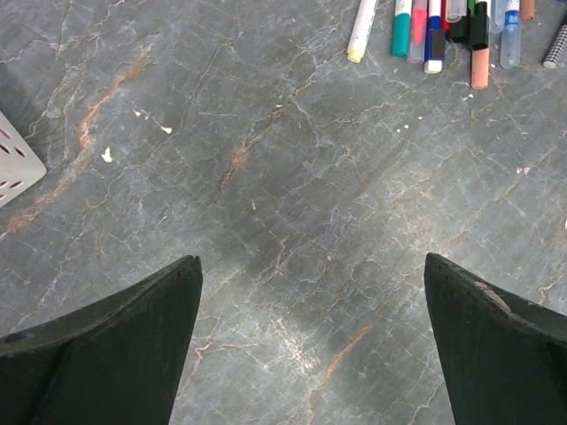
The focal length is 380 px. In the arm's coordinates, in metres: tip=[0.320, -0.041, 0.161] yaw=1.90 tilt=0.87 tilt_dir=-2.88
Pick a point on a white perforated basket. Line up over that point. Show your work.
White perforated basket: at (3, 167)
Where the gripper would land: (297, 234)
Offset right in the picture ≈ -0.175 m
Offset up in the picture ≈ 0.046 m
Picture right, in the arm's axes = (cos(yaw), sin(yaw)) = (cos(1.90), sin(1.90)) = (-0.323, 0.946)
Picture up, in the arm's axes = (-sin(yaw), cos(yaw)) = (-0.946, -0.323)
Move = offset right * picture right + offset up * picture up = -0.175 * (-0.323, 0.946) + 0.046 * (-0.946, -0.323) = (0.013, -0.180) m
Target = tip + move = (0.320, -0.041) + (0.013, -0.180) = (0.333, -0.221) m
Length of the move = sqrt(0.013^2 + (-0.180)^2) = 0.180 m
Already lined up (within 0.02 m)? 0.180 >= 0.02, so no
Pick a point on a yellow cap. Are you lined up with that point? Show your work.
Yellow cap: at (355, 53)
Where the gripper would land: (297, 234)
Offset right in the picture ≈ 0.045 m
Offset up in the picture ≈ 0.139 m
Picture right, in the arm's axes = (cos(yaw), sin(yaw)) = (cos(1.90), sin(1.90)) = (-0.323, 0.946)
Picture up, in the arm's axes = (-sin(yaw), cos(yaw)) = (-0.946, -0.323)
Move = offset right * picture right + offset up * picture up = 0.045 * (-0.323, 0.946) + 0.139 * (-0.946, -0.323) = (-0.146, -0.002) m
Target = tip + move = (0.320, -0.041) + (-0.146, -0.002) = (0.174, -0.043) m
Length of the move = sqrt((-0.146)^2 + (-0.002)^2) = 0.146 m
Lined up (within 0.02 m)? 0.146 >= 0.02, so no
